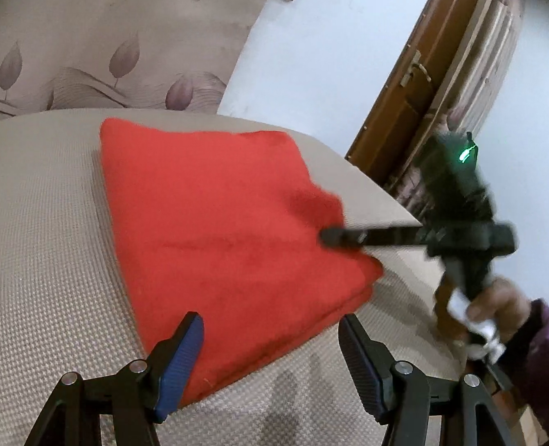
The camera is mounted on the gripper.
Need the closer of the red cloth @ column 224, row 235 and the surface at column 220, row 390 to the camera. Write "missing" for anything that's not in the picture. The surface at column 220, row 390.
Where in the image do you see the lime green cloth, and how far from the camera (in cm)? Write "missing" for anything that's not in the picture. missing
